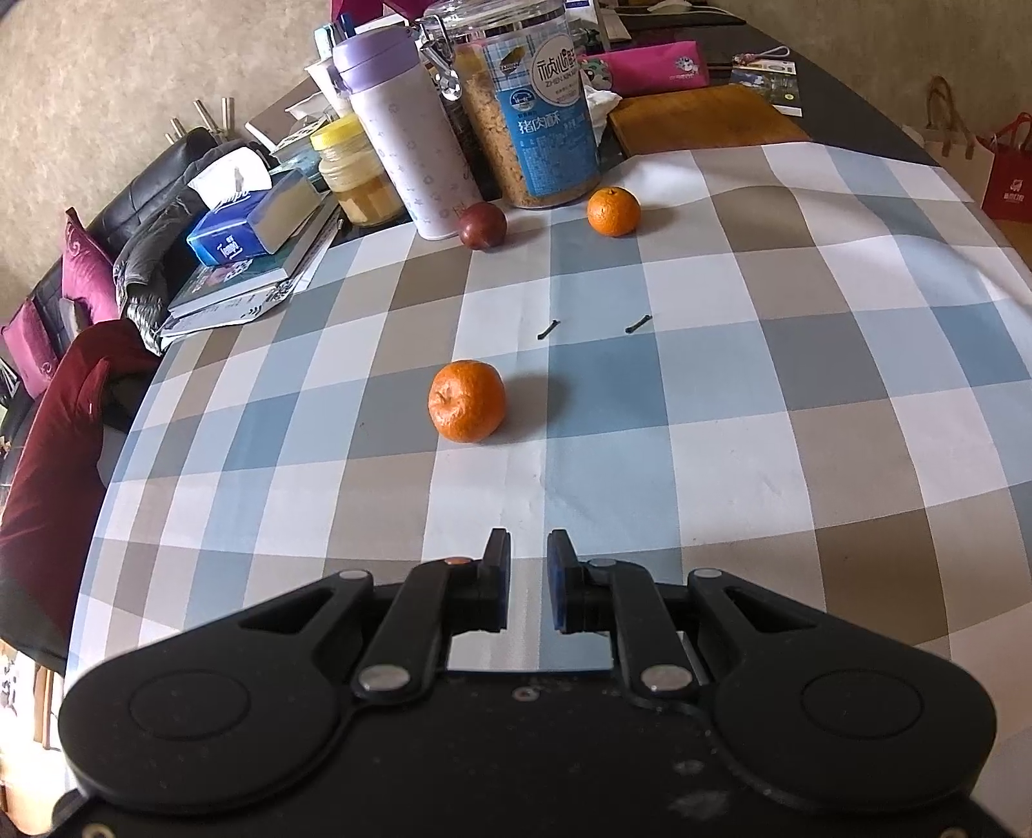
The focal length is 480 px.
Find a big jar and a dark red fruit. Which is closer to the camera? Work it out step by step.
Big jar: pixel (536, 110), depth ≈ 28.8 cm
Dark red fruit: pixel (482, 226), depth ≈ 33.4 cm
Compare the depths: 28.8 < 33.4
Closer to the camera: big jar
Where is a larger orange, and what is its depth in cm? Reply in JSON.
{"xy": [466, 401], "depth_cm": 23.9}
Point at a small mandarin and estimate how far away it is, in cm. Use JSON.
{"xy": [613, 211], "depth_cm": 30.3}
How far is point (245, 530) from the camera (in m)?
0.276
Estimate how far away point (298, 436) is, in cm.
30.6
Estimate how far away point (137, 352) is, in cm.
50.4
